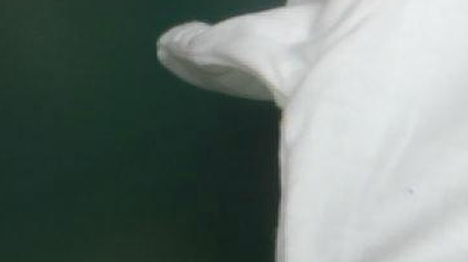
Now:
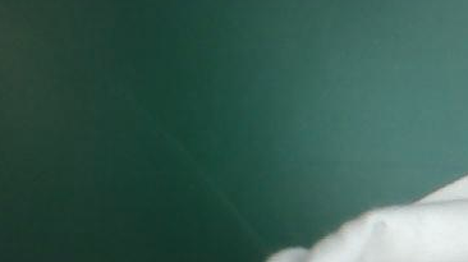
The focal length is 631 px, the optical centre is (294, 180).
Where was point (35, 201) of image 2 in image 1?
out of view
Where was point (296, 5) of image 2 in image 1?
out of view
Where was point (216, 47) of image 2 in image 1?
out of view
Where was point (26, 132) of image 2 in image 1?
out of view
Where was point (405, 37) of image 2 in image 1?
out of view
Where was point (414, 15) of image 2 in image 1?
out of view
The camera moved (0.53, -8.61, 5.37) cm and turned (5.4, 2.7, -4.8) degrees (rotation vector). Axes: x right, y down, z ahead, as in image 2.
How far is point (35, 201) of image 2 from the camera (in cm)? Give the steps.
In image 1: out of view, so can't triangulate
Depth ~ 21.2 cm
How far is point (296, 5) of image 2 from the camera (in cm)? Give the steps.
In image 1: out of view, so can't triangulate
Depth ~ 21.7 cm
